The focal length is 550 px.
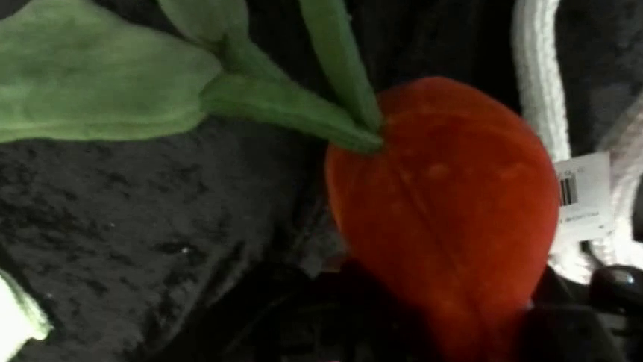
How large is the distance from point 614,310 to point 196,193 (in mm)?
153

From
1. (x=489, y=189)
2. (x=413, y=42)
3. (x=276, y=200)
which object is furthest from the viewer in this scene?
(x=276, y=200)

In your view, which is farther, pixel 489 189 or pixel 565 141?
pixel 565 141

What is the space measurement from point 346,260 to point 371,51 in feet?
0.309

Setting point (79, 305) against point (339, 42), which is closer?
point (339, 42)

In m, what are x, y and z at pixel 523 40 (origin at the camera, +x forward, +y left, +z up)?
(0.190, -0.070, 0.049)

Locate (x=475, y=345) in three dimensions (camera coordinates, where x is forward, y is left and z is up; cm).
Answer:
(10.7, -3.0, -3.2)

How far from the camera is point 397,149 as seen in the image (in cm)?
12.7

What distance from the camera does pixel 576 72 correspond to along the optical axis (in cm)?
20.2

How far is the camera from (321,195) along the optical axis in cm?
22.2

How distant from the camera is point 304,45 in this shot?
0.195 m

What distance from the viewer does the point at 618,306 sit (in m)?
0.121

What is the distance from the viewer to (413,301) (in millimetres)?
112

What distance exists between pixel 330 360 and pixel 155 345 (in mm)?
159

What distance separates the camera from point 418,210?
11.8cm

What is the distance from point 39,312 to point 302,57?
0.534ft

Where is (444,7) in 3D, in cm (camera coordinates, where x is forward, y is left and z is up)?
(19.1, -4.3, 6.1)

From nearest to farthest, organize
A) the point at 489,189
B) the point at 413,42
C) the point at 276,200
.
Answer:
1. the point at 489,189
2. the point at 413,42
3. the point at 276,200

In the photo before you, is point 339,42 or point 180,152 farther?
point 180,152

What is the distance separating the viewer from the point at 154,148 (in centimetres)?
21.2

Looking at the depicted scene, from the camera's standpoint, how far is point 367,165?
0.129 metres

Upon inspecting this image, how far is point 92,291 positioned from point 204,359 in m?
0.165
